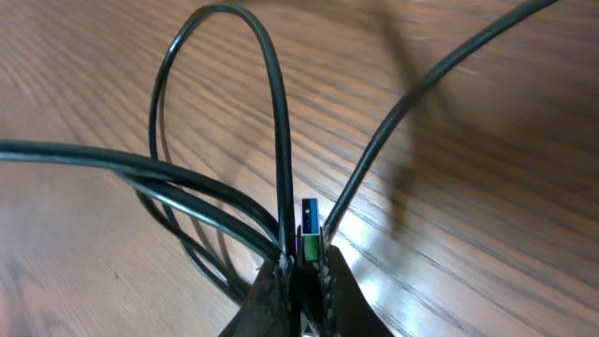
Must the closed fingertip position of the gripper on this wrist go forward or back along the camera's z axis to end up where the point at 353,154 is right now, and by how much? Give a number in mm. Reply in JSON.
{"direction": "forward", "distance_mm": 39}

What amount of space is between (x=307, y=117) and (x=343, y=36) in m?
0.04

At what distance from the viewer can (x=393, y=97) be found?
12.3 cm

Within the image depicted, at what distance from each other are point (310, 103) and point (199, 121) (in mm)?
74

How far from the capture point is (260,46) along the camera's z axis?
0.503ft

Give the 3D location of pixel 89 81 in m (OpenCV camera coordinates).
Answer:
(-0.164, -0.067, 0.238)

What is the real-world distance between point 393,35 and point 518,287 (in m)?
0.10

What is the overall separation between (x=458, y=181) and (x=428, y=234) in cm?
2.4

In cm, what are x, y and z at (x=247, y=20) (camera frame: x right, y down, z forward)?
(-2.5, -7.5, 15.5)

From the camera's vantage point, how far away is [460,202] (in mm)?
114

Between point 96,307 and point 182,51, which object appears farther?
point 96,307

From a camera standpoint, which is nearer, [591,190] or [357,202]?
[591,190]

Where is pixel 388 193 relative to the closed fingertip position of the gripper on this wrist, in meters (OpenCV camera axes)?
(0.039, -0.024, 0.032)

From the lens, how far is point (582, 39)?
0.306 feet

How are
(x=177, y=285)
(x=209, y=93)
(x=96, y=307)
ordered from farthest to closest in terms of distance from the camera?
(x=96, y=307) > (x=177, y=285) > (x=209, y=93)

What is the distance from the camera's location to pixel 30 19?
28.0cm

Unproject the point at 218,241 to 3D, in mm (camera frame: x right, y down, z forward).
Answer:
(-46, 44, 179)

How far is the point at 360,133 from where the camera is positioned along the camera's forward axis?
13.1 cm

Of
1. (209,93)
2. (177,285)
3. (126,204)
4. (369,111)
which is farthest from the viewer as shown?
(126,204)

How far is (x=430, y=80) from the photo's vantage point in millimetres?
115

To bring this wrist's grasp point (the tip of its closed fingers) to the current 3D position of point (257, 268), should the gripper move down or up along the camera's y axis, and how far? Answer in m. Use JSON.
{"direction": "down", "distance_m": 0.021}

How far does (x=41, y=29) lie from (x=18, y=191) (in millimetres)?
178

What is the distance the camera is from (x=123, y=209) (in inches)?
8.99

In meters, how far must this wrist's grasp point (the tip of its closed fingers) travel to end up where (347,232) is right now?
0.05

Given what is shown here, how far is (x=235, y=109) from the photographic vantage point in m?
0.17

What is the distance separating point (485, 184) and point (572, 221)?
0.087 feet

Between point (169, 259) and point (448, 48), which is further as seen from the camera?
point (169, 259)
